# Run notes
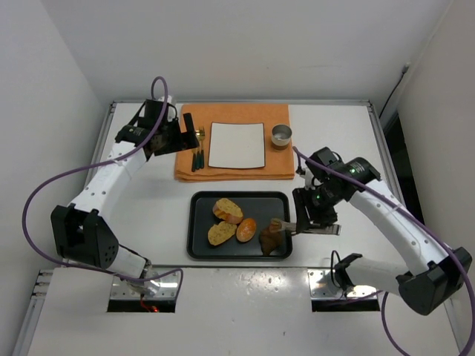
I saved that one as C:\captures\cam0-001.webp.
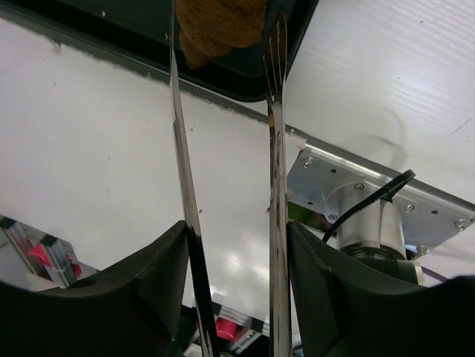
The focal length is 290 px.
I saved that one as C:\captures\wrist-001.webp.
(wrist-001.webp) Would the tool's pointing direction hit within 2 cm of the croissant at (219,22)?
No
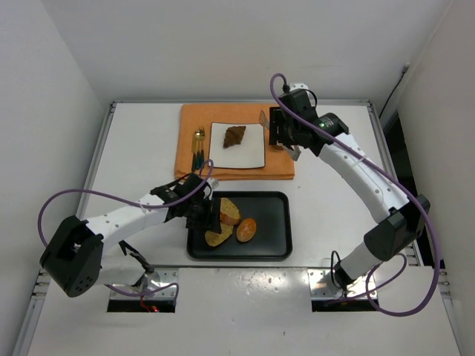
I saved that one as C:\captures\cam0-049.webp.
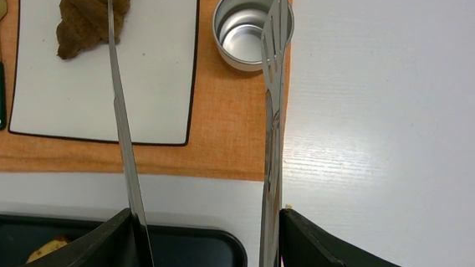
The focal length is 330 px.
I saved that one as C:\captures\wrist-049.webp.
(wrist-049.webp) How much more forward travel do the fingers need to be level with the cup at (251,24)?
28.8 cm
